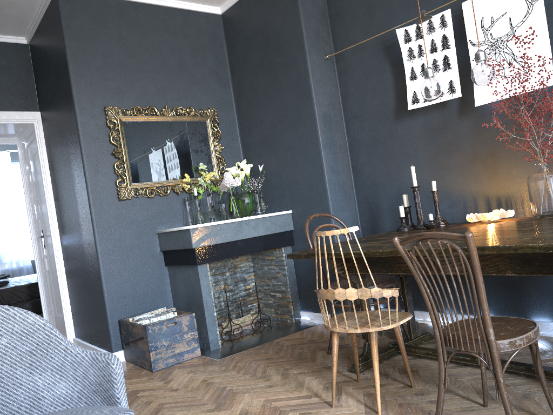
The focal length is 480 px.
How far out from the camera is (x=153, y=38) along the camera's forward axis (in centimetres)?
419

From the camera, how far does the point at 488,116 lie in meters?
2.99

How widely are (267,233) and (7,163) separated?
6575 millimetres

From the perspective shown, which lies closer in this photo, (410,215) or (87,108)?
(410,215)

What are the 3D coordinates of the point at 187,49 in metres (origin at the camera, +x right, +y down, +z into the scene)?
(-0.82, -1.51, 4.38)

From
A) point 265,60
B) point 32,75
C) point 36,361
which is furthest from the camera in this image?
point 32,75

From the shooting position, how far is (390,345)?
2936mm

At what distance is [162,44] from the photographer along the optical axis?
4.24m

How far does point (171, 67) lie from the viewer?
4271 mm

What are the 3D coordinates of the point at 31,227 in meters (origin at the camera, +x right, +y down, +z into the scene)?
(-2.74, 0.13, 5.35)

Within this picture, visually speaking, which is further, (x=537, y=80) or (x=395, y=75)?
(x=395, y=75)

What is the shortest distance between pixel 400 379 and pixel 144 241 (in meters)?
2.37

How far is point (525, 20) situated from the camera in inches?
105

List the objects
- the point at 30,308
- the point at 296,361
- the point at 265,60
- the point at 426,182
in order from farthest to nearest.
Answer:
1. the point at 30,308
2. the point at 265,60
3. the point at 426,182
4. the point at 296,361

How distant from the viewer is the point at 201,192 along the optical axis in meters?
4.27

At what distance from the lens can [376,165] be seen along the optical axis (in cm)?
375

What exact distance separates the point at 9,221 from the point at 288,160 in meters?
6.42

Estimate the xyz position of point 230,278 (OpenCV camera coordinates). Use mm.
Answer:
(-423, 576, 4391)

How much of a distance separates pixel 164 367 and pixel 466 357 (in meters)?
2.01

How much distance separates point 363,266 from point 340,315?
0.29m

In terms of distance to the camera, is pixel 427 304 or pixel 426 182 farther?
pixel 426 182

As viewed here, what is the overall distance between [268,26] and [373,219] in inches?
73.6

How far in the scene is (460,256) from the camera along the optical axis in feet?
5.31
